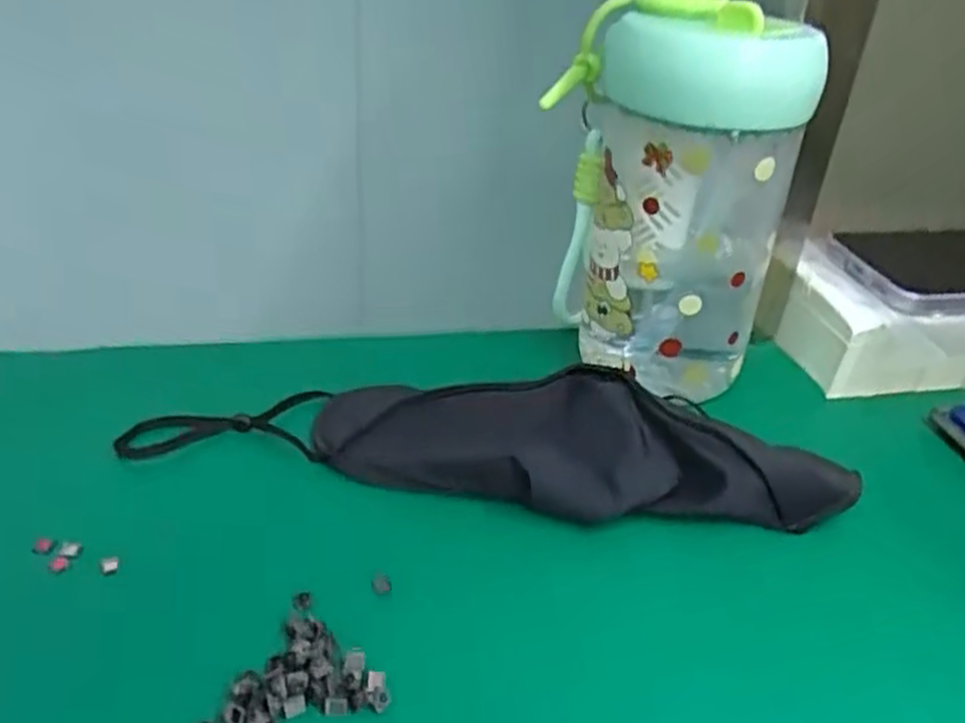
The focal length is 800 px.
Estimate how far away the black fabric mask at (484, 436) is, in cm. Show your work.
Opposite edges: (156, 417), (836, 515)
True size ≈ 27.7 cm
Size in pixels = √((836 − 156)² + (515 − 417)²) = 687 px
Distance from the camera = focal length × true size / size in pixels = 800 × 27.7 / 687 = 32.3 cm
